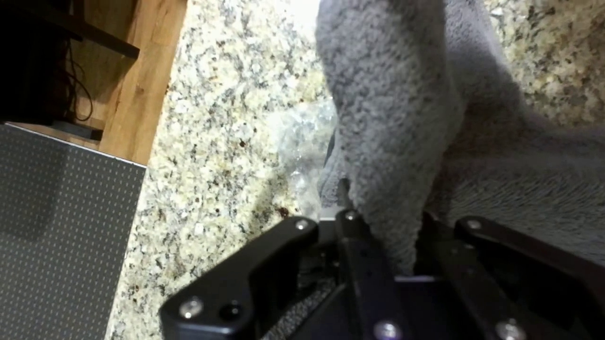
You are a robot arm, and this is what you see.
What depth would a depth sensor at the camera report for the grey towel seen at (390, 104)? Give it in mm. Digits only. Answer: 108
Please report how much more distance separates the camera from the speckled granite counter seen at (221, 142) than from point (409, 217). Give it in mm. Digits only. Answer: 177
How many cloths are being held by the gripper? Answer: One cloth
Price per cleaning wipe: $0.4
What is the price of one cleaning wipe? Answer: $0.4
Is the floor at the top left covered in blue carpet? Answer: No, the floor there looks like brown wood.
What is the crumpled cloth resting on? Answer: The cloth is resting on a speckled stone counter.
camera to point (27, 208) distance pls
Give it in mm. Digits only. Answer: 1329
